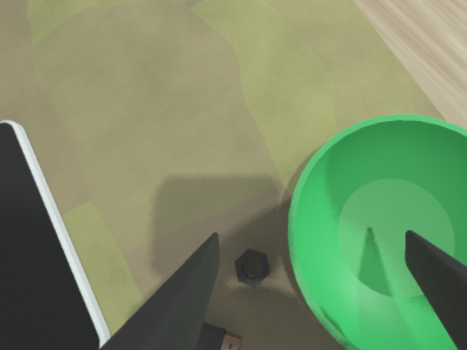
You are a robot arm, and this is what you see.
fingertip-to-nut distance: 52 mm
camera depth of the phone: 187 mm
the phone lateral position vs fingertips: left 157 mm
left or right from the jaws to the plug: left
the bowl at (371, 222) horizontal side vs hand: right
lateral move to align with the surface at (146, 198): left 88 mm
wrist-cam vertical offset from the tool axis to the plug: down 57 mm
